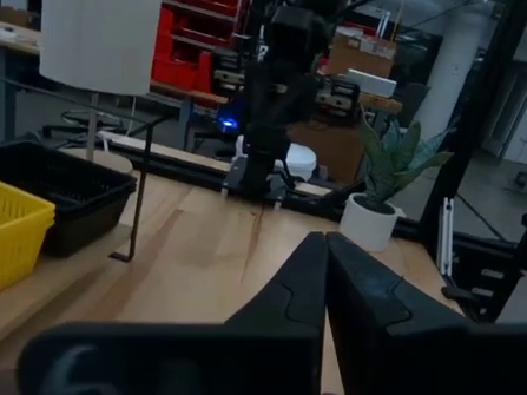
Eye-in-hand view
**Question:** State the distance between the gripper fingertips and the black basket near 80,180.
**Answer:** Approximately 43 centimetres

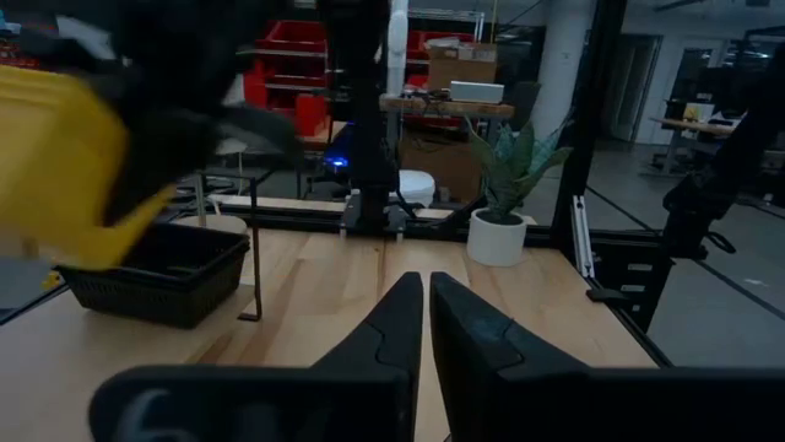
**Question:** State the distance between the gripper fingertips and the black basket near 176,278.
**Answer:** Approximately 33 centimetres

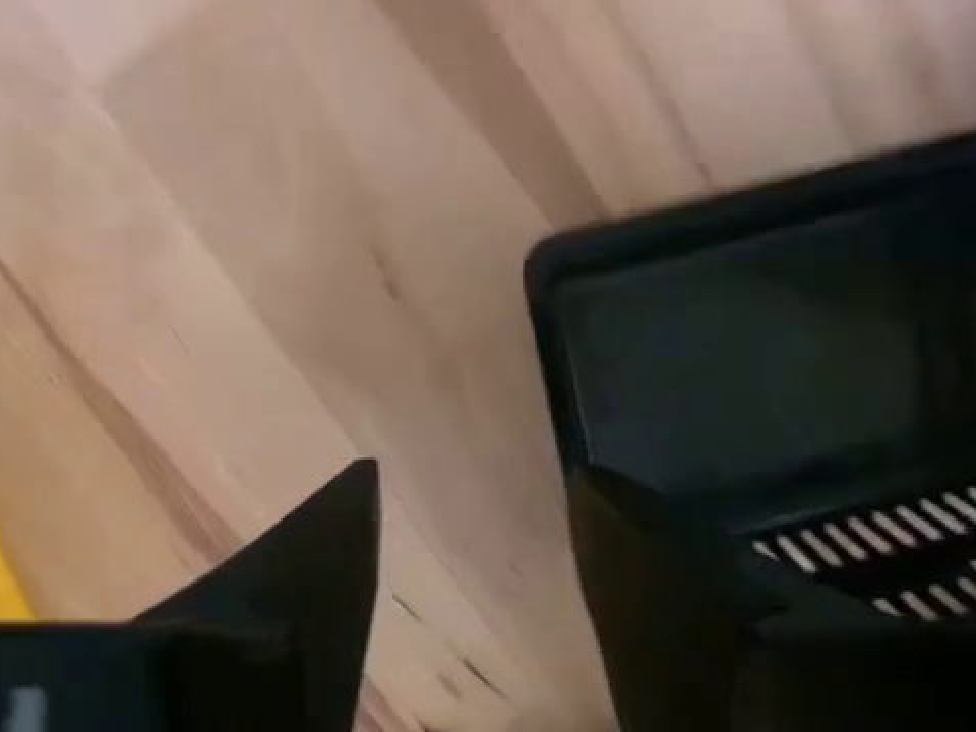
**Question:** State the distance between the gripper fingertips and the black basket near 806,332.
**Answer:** Approximately 13 centimetres

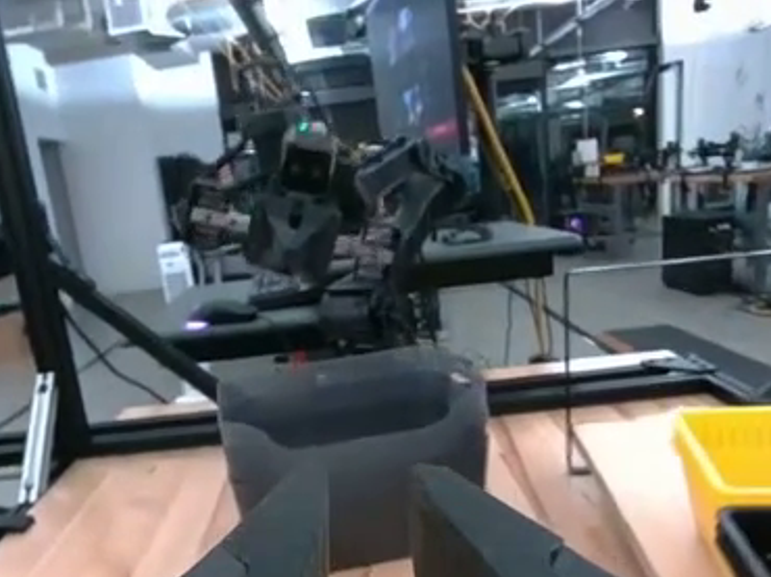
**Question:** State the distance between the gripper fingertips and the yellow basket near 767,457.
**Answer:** Approximately 39 centimetres

